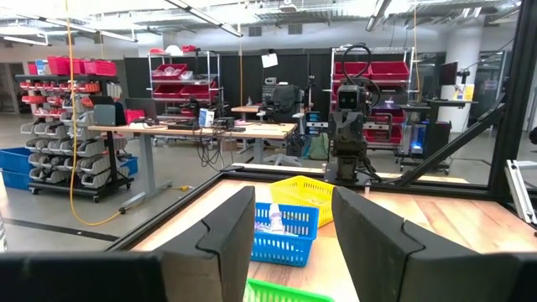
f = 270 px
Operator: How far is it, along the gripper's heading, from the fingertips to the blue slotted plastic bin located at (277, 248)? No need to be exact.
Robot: 24 cm.
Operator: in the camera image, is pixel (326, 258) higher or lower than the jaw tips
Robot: Lower.
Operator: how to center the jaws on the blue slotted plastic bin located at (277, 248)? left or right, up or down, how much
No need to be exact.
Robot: Left: 0 cm; down: 22 cm.
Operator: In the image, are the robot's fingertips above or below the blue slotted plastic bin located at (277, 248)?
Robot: Above.
